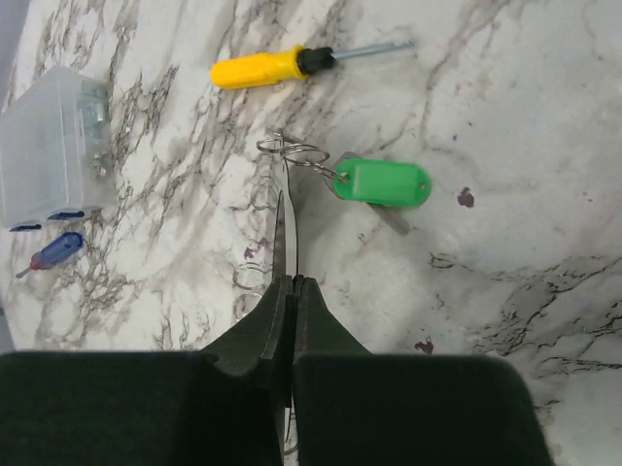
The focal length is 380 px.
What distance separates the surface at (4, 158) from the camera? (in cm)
about 45.2cm
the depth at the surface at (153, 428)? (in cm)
about 2.9cm
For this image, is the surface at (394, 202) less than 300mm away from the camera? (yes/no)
yes
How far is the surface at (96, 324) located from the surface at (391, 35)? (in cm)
about 41.2cm
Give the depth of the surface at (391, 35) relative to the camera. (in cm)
about 20.1cm
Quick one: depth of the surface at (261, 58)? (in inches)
about 9.3in
